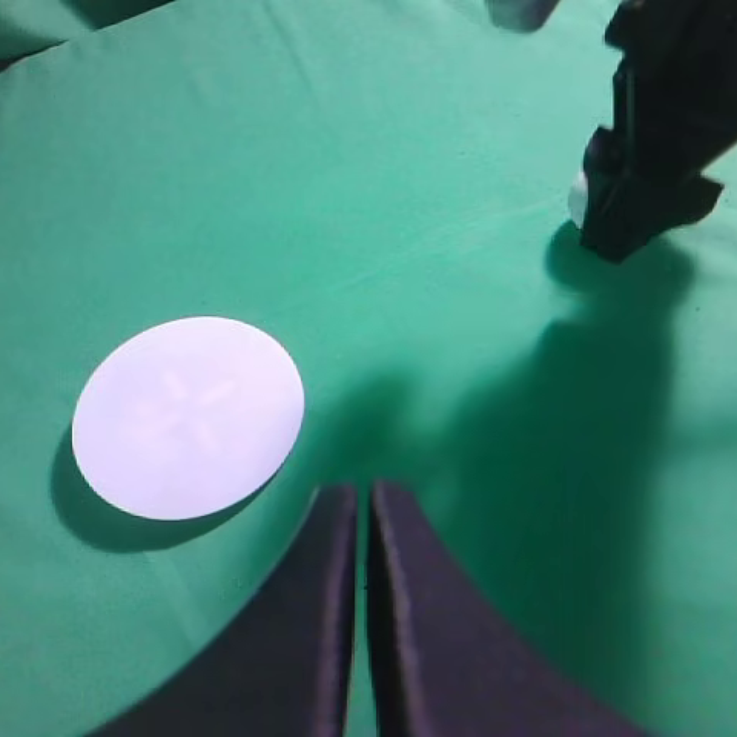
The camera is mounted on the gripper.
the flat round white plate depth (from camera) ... 15.1 in.
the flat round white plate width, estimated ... 4.6 in.
